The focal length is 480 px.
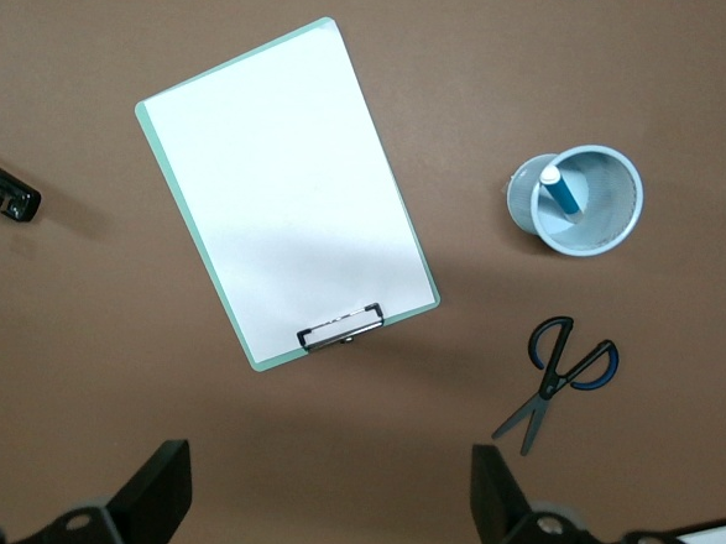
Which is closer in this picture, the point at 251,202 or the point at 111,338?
the point at 251,202

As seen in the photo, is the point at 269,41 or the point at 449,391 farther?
the point at 449,391

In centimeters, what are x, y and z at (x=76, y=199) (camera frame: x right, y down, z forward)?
(-30.8, -7.7, 51.3)

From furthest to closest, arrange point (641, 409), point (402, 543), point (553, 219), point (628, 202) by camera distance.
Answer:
point (402, 543) → point (641, 409) → point (553, 219) → point (628, 202)

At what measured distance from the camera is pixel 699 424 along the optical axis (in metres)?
0.512

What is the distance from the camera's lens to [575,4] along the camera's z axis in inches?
17.68

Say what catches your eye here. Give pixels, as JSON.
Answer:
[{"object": "light-blue mesh cup", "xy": [520, 202]}, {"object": "blue marker", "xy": [562, 189]}]

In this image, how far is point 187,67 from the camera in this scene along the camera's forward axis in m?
0.482

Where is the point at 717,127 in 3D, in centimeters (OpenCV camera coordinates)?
(34.4, -14.0, 46.0)

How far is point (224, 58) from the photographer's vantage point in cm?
47.8

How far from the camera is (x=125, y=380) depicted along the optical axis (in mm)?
547

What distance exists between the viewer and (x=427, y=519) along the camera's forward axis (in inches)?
21.80

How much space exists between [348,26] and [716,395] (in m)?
0.543

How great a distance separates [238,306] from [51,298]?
215mm

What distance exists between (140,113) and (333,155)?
0.203 m

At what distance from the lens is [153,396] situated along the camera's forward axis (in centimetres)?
54.9

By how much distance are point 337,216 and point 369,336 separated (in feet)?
0.438

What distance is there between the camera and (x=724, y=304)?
489mm
